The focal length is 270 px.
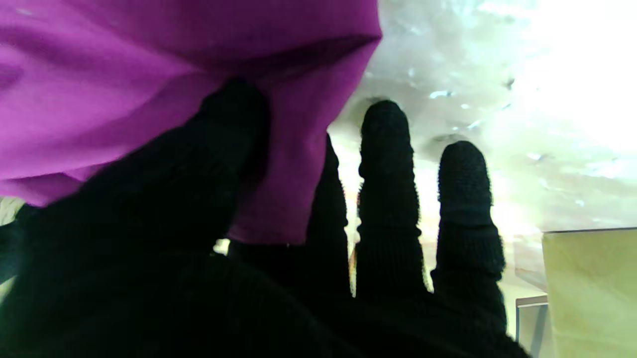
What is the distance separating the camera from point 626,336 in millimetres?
122

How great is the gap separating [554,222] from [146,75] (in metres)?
0.22

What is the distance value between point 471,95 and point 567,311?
143 millimetres

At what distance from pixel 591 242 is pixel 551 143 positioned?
3.39 inches

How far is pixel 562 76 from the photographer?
0.251 feet

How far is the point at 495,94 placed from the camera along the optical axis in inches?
3.49

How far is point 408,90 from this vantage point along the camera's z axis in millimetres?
98

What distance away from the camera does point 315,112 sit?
8.9 cm

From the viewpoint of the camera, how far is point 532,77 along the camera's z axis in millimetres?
80

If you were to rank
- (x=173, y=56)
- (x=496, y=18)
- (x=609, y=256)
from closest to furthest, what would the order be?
(x=496, y=18) < (x=173, y=56) < (x=609, y=256)

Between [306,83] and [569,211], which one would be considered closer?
[306,83]

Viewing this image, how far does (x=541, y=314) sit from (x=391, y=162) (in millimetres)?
418

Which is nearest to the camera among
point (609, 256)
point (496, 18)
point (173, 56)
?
point (496, 18)

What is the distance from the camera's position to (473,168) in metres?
0.10

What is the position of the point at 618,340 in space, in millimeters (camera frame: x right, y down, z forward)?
(140, 78, 124)

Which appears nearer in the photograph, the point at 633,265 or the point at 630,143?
the point at 630,143

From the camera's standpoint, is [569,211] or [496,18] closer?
[496,18]

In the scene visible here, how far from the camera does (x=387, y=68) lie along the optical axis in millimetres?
91

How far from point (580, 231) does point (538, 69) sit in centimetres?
12.9

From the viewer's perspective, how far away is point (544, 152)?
0.11 m

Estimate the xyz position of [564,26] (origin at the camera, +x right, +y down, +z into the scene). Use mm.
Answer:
(59, -36, 64)

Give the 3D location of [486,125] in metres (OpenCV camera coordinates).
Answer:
(0.063, -0.019, 0.103)

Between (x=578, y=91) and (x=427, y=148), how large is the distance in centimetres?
5.6
